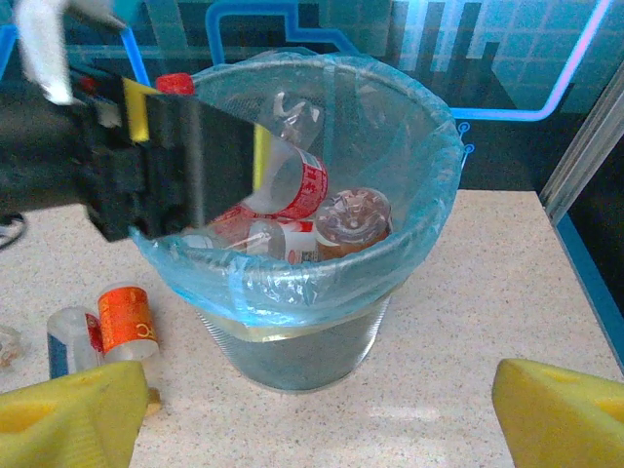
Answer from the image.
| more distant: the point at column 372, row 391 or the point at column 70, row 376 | The point at column 372, row 391 |
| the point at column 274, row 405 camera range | 44 cm |
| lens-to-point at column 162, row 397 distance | 44 cm |
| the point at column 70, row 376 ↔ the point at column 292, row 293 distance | 14 cm |
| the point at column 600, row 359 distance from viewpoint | 47 cm |
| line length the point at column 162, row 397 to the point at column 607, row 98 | 69 cm |
